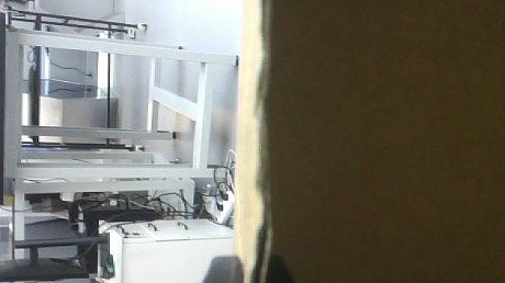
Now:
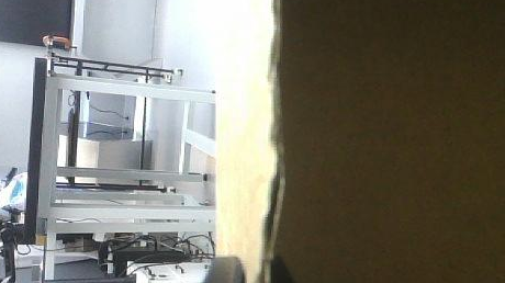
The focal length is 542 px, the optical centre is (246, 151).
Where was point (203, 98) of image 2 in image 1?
[170, 54]
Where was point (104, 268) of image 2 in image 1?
[75, 227]
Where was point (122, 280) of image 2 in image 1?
[95, 239]
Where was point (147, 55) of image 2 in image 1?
[108, 8]
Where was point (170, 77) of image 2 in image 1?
[134, 32]
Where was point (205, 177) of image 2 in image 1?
[174, 134]
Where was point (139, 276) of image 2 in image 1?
[113, 235]
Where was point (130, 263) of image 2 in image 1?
[101, 222]
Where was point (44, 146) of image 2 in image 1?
[7, 105]
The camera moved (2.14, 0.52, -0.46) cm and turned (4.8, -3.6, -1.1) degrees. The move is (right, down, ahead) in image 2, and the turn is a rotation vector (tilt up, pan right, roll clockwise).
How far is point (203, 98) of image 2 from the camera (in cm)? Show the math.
Match in image 1: (170, 54)
Lens distortion: small
Corrected for the turn = (170, 54) rotated by (-4.8, 3.6, 1.1) degrees = (207, 100)
Shift in x = 207 − 203 = 4 px, too small to triangulate
Depth ≈ 287.4 cm
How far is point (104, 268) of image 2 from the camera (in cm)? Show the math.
Match in image 1: (75, 227)
Lens distortion: small
Corrected for the turn = (75, 227) rotated by (-4.8, 3.6, 1.1) degrees = (108, 269)
Shift in x = 108 − 104 = 4 px, too small to triangulate
Depth ≈ 312.7 cm
